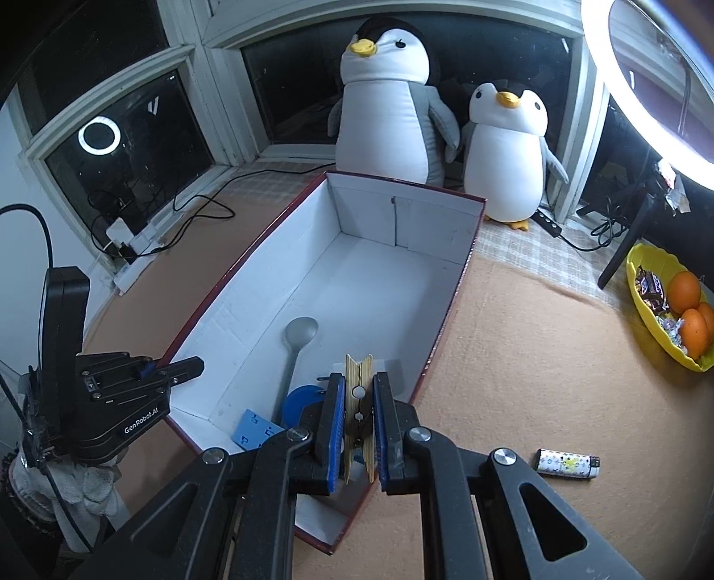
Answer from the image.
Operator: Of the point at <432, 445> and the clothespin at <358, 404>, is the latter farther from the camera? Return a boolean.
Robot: True
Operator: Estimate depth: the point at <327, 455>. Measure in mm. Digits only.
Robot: 70
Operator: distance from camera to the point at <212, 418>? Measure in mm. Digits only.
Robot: 251
